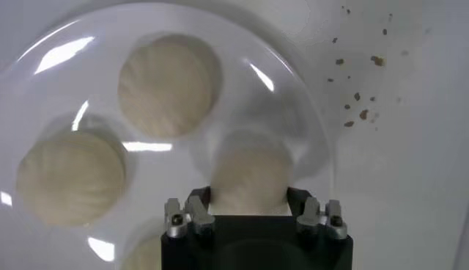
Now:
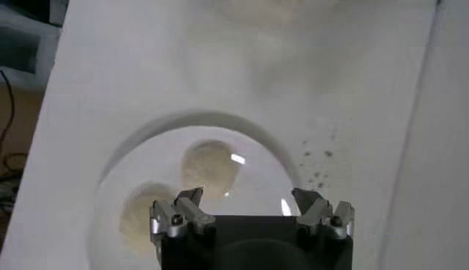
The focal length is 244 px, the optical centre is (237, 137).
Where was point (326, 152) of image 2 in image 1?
[373, 59]
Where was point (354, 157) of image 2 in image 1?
[421, 67]
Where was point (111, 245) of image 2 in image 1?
[26, 213]
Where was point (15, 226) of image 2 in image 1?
out of view
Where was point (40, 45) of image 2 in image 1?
out of view
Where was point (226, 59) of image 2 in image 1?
out of view
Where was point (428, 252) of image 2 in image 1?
out of view
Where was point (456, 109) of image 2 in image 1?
out of view
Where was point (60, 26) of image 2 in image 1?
out of view
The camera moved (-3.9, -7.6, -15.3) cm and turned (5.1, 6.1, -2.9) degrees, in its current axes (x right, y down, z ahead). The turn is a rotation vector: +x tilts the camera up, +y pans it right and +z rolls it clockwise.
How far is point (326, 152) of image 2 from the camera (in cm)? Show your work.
Same point in image 1: (373, 59)
Lens distortion: small
With the camera's turn undone = (373, 59) rotated by (-5.1, -6.1, 2.9) degrees = (341, 91)
Shift in y = 91 - 152 = -61 px
Pixels from centre = 91 - 137 = -46 px
Depth = (focal length × move down - pixels from centre × move ahead) / shift = (244 × (-7.6) - (-46) × (-15.3)) / (-61) = (-1854.4 - 703.8) / (-61) = -2558.2 / (-61) = 41.9 cm
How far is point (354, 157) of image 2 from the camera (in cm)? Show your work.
Same point in image 1: (421, 67)
Lens distortion: small
With the camera's turn undone = (421, 67) rotated by (-5.1, -6.1, 2.9) degrees = (383, 102)
Shift in y = 102 - 157 = -55 px
Pixels from centre = 102 - 137 = -35 px
Depth = (focal length × move down - pixels from centre × move ahead) / shift = (244 × (-7.6) - (-35) × (-15.3)) / (-55) = (-1854.4 - 535.5) / (-55) = -2389.9 / (-55) = 43.5 cm
